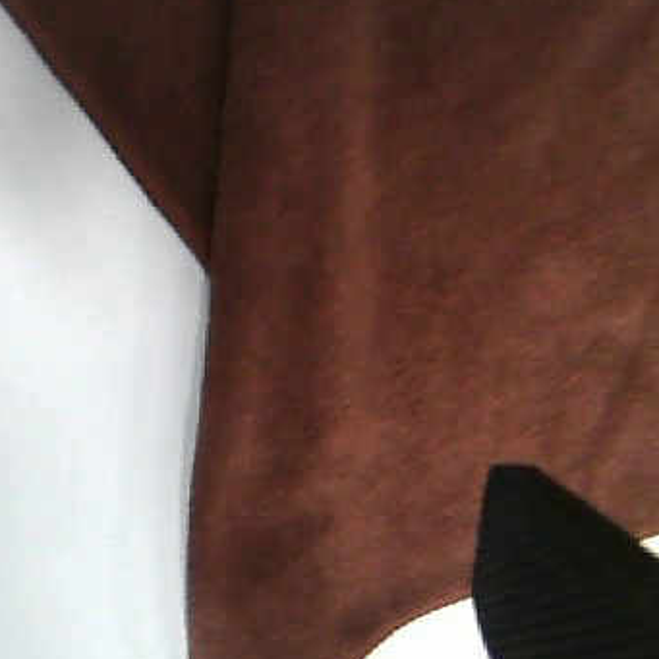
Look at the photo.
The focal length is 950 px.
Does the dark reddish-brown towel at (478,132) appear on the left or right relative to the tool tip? right
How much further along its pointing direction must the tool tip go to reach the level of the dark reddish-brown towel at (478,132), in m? 0.119
